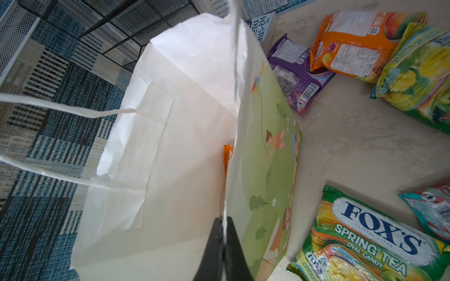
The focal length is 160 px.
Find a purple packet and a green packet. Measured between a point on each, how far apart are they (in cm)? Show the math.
Purple packet: pixel (302, 83), depth ≈ 31.4 cm
Green packet: pixel (358, 246), depth ≈ 20.8 cm
Gap across the image ≈ 23.7 cm
Depth gap = 31.4 - 20.8 = 10.6 cm
Total distance = sqrt(gap across the image^2 + depth gap^2) = sqrt(23.7^2 + 10.6^2) = 26.0 cm
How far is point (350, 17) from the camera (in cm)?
29.0
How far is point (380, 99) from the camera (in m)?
0.265
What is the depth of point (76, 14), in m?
0.559
